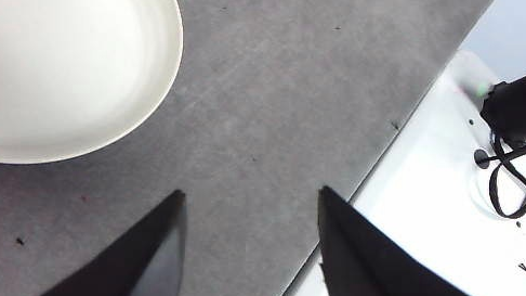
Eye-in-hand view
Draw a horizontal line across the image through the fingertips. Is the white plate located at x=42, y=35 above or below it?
above
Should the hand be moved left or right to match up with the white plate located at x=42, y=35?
left
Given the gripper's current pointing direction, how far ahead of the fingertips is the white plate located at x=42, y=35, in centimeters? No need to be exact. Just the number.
22
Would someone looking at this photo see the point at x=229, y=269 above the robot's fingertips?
no
